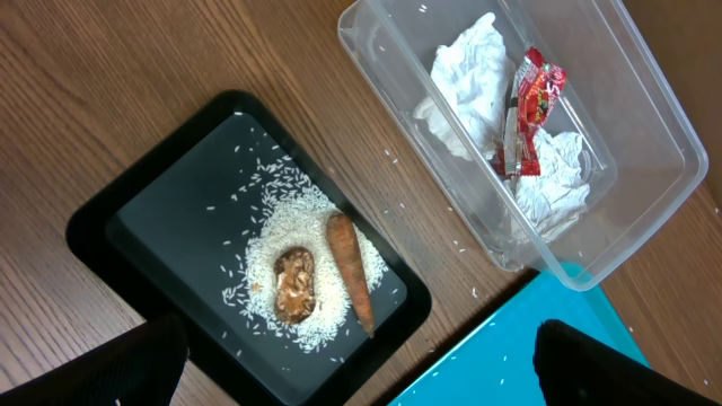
**Which is closest to the pincers, the orange-brown stick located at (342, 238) or the black tray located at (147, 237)? Tell me briefly.**
closer: the orange-brown stick

